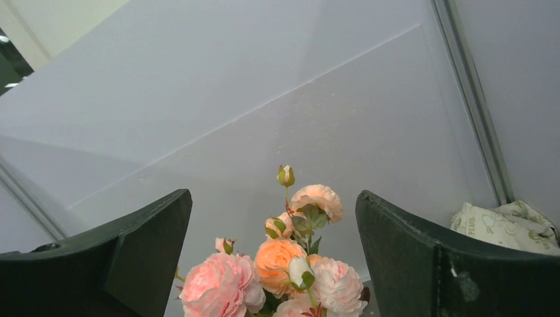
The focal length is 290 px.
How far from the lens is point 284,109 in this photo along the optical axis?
2.291 feet

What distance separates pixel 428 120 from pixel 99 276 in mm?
734

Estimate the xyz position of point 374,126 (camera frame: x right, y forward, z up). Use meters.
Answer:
(0.236, 0.690, 0.087)

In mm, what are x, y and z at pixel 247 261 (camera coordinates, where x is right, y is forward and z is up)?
(-29, 285, -100)

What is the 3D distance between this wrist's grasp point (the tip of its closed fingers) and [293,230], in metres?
0.264

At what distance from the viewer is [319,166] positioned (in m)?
0.742

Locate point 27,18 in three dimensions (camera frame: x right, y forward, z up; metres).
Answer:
(-0.716, 0.814, 0.414)

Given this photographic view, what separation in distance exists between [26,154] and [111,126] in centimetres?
30.0

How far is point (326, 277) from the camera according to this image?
0.294 metres

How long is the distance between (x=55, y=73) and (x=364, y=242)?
888mm

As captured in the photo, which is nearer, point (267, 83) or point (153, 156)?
point (267, 83)

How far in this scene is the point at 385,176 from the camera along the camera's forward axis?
0.733m

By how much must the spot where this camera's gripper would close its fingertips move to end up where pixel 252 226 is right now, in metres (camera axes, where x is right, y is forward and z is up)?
(-0.066, 0.678, -0.169)

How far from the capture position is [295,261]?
0.936 ft

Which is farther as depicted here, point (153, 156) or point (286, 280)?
point (153, 156)

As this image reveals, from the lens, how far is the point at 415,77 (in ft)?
2.105

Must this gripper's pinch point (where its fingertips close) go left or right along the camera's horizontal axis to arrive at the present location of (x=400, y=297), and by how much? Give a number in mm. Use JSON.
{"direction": "right", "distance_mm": 45}

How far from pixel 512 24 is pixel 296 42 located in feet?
1.297

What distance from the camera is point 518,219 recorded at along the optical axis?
61.5 cm

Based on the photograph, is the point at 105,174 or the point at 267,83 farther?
the point at 105,174

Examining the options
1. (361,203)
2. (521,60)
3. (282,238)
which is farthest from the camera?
(521,60)

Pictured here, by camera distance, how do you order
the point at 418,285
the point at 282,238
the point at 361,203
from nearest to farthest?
the point at 418,285, the point at 361,203, the point at 282,238

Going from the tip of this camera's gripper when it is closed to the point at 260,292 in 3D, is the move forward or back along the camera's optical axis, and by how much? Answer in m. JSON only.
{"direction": "forward", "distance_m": 0.131}

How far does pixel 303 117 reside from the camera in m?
0.701

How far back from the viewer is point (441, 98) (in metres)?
0.652

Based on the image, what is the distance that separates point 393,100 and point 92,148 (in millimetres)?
804

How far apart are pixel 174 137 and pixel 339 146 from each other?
0.432m
